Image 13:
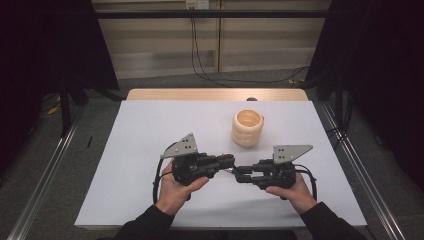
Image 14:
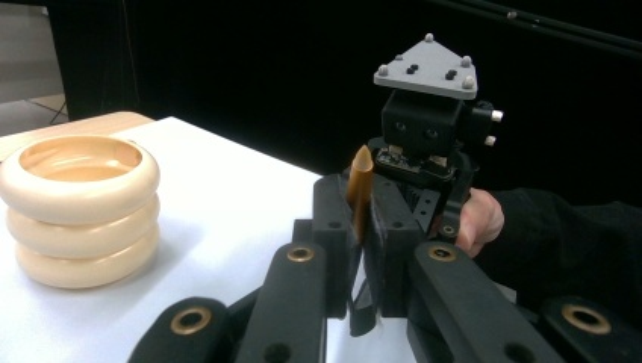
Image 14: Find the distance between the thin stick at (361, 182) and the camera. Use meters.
roughly 0.094 m

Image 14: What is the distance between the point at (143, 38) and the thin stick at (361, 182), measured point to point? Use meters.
roughly 1.356 m

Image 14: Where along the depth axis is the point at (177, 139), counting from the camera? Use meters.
roughly 0.522 m

